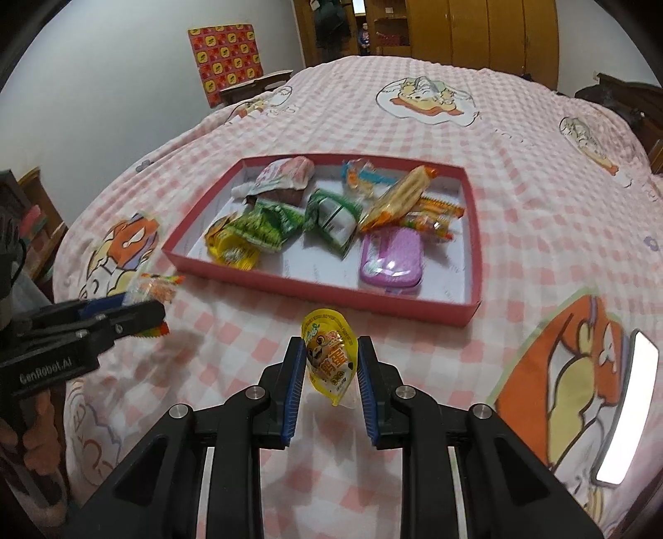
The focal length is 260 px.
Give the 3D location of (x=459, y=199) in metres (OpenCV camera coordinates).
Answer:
(0.134, -0.083, 0.236)

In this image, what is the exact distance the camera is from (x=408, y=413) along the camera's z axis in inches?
2.69

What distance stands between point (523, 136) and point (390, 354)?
1.913 feet

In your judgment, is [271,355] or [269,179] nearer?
[271,355]

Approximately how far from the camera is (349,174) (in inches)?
9.88

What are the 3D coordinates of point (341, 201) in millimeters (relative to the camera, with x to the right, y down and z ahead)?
(8, -66, 212)

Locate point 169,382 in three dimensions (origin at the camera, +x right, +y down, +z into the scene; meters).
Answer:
(-0.134, 0.086, 0.166)

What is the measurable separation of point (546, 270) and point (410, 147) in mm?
269

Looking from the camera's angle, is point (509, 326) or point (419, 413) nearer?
point (419, 413)

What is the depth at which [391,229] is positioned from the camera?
7.95 inches

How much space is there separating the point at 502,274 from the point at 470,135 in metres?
0.352

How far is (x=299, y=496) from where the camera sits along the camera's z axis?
110 millimetres

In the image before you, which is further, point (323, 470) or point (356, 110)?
point (356, 110)

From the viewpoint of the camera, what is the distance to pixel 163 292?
0.497 feet

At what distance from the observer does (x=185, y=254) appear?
0.244m

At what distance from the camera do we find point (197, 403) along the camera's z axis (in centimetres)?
15.5

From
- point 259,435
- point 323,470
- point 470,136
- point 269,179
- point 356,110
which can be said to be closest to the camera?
point 259,435

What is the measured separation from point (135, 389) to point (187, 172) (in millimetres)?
385

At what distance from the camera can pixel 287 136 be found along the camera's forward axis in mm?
401

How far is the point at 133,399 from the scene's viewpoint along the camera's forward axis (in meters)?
0.154

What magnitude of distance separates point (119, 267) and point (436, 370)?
14.40 inches

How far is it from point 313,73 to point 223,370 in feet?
3.157

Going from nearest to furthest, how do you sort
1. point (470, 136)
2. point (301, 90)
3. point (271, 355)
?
point (271, 355) < point (470, 136) < point (301, 90)
